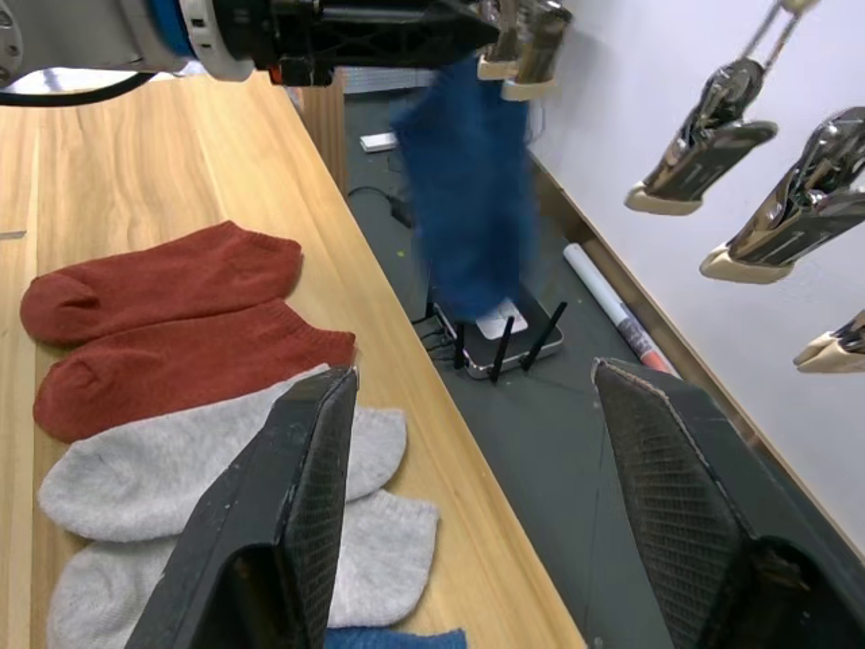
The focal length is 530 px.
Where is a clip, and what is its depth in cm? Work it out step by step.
Location: (812, 206)
Edge pixels: (777, 185), (837, 236)
Span in the image = √((837 − 777)² + (236 − 185)²) = 79 px
True span ≈ 2.1 cm
Distance from the camera = focal length × true span ÷ span in the image = 530 × 2.1 ÷ 79 = 14.1 cm
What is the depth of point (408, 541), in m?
0.280
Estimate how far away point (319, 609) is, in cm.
7.1
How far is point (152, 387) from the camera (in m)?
0.329
